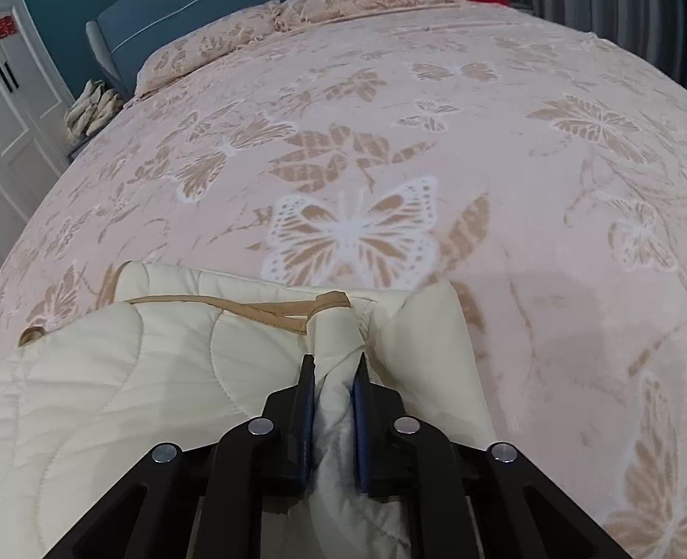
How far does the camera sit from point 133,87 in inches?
45.74

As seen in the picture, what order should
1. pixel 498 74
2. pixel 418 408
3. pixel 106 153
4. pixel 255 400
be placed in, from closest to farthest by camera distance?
pixel 418 408
pixel 255 400
pixel 498 74
pixel 106 153

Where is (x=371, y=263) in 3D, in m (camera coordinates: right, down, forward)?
(0.014, -0.008, 0.166)

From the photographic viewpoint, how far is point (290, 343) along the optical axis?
0.486ft

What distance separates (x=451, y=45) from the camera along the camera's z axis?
421mm

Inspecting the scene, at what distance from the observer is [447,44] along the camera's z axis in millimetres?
428

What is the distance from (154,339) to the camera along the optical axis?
153mm

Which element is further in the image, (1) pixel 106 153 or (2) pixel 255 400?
(1) pixel 106 153

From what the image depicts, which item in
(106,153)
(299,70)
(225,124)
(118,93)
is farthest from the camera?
(118,93)

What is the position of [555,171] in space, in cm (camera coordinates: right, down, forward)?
(15.0, -7.7, 17.7)

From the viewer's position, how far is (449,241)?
162mm

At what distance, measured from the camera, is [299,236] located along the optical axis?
193mm

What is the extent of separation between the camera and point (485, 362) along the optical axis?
11.9 cm

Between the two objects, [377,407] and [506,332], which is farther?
[506,332]

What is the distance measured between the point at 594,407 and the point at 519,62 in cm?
47.8

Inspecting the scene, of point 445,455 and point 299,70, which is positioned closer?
point 445,455

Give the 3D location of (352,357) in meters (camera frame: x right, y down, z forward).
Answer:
(0.003, 0.029, 0.116)

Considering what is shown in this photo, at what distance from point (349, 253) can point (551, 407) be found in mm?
127

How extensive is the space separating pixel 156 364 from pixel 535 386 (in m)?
0.18

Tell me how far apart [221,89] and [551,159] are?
1.996 feet

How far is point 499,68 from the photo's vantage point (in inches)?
12.64

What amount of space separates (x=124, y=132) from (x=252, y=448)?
94.6cm

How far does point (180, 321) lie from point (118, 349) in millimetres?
48
